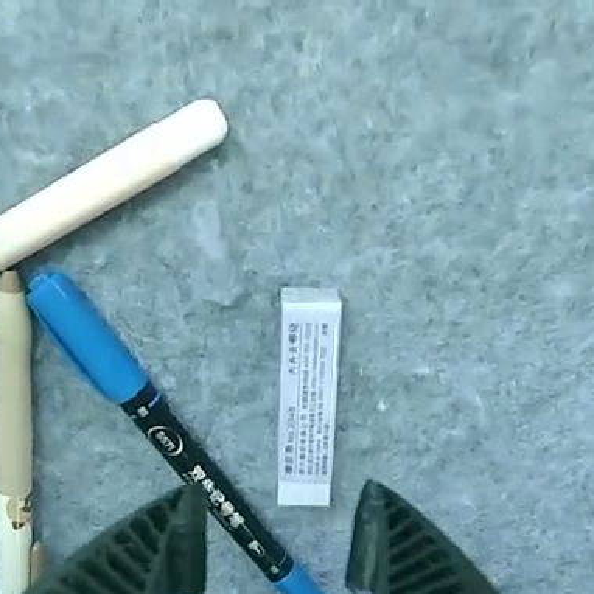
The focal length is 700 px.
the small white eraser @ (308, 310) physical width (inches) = 0.6
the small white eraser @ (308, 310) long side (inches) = 2.4
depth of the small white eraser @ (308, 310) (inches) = 7.0
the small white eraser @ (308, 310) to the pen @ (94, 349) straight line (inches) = 2.4
